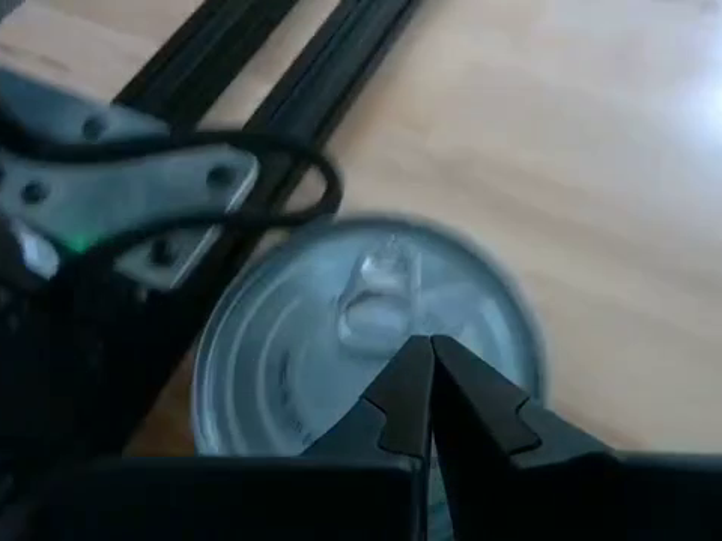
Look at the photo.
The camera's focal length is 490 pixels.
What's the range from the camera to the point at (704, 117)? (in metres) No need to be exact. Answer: 0.18
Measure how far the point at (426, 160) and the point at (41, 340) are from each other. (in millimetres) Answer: 136
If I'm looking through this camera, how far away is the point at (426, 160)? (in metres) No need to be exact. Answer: 0.19
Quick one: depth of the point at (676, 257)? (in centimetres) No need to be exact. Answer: 16
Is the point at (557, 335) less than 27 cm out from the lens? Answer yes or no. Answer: yes
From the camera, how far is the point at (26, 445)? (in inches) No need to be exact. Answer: 4
